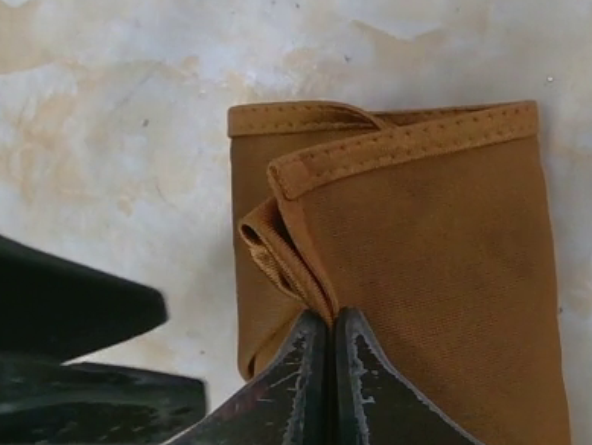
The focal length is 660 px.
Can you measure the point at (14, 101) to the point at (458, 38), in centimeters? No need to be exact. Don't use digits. Sixteen centimetres.
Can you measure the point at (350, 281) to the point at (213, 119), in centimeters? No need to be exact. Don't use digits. Nine centimetres.
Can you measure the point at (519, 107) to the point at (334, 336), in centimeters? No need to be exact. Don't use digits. Eight centimetres.
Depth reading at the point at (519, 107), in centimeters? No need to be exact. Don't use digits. Sixteen centimetres.
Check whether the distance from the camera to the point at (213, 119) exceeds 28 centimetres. No.
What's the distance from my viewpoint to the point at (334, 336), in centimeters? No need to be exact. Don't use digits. Thirteen centimetres.
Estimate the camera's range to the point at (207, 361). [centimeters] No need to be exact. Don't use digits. Twenty-two centimetres.
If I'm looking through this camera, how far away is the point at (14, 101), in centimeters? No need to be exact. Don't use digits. Twenty-five centimetres.
